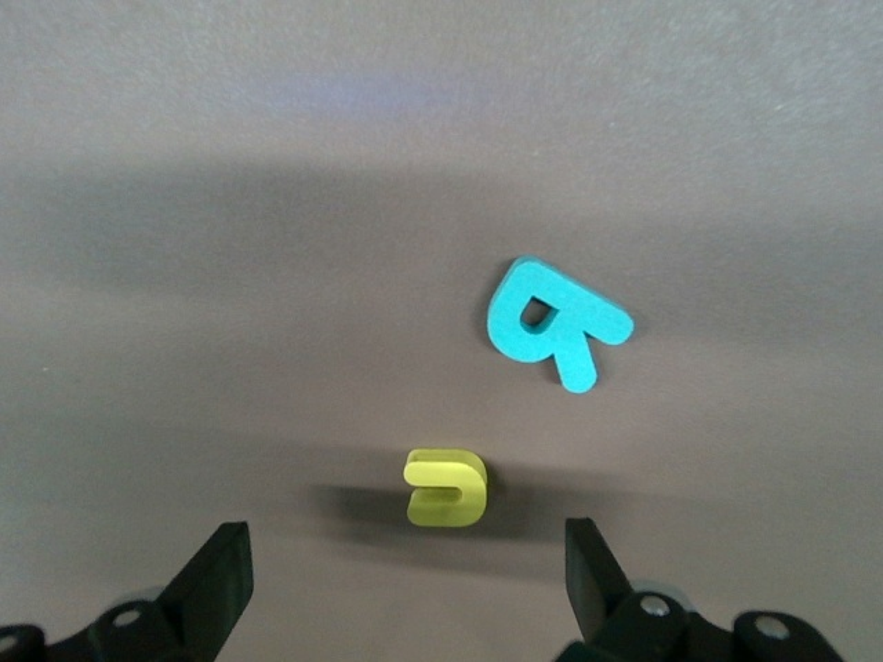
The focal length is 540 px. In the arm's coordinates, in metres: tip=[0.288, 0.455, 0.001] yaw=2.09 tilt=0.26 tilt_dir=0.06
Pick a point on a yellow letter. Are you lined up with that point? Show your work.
Yellow letter: at (447, 486)
Where the gripper would land: (412, 514)
Error right in the picture ≈ 0.012 m
Error up in the picture ≈ 0.016 m
Picture right, in the arm's axes = (cos(yaw), sin(yaw)) = (cos(2.09), sin(2.09)) = (-0.496, 0.868)
Picture up, in the arm's axes = (-sin(yaw), cos(yaw)) = (-0.868, -0.496)
Move = error right * picture right + error up * picture up = 0.012 * (-0.496, 0.868) + 0.016 * (-0.868, -0.496) = (-0.020, 0.002) m
Target = tip + move = (0.288, 0.455) + (-0.020, 0.002) = (0.268, 0.457) m
Length of the move = sqrt((-0.020)^2 + 0.002^2) = 0.02010 m
Lined up (within 0.02 m)? 0.02010 >= 0.02, so no
